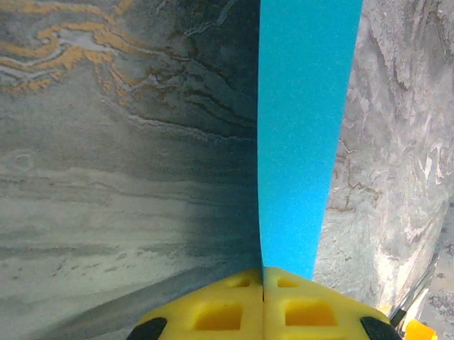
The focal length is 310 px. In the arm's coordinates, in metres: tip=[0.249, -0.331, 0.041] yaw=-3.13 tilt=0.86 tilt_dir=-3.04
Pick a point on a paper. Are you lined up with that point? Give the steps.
Paper: at (308, 121)
Going straight down, the gripper lands at: (205, 250)
Offset right in the image ≈ 0.048 m
Offset up in the image ≈ 0.038 m
Image right, in the arm's axes = (cos(yaw), sin(yaw)) = (cos(-3.13), sin(-3.13)) = (-1.000, -0.012)
Image up, in the arm's axes = (-sin(yaw), cos(yaw)) = (0.012, -1.000)
Move = offset right · image right + offset up · image up = 0.048 · (-1.000, -0.012) + 0.038 · (0.012, -1.000) = (-0.048, -0.039) m
New position = tip + move = (0.249, -0.331) + (-0.048, -0.039) = (0.201, -0.370) m
Length of the move = √((-0.048)² + (-0.039)²) = 0.062 m
Lined up (within 0.02 m)? 0.062 ≥ 0.02, so no
